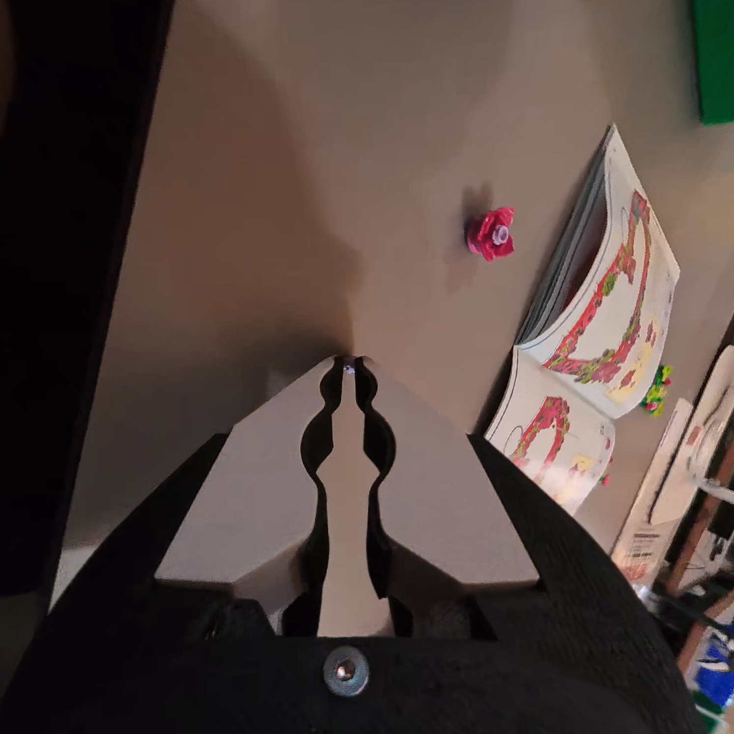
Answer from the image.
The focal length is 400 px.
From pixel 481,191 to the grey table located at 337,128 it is 3 inches.
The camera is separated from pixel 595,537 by 15 inches.
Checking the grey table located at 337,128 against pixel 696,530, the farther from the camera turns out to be pixel 696,530.
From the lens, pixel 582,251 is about 9 inches away.
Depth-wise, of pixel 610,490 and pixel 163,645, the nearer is pixel 163,645.
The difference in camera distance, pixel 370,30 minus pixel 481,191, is -2 inches.
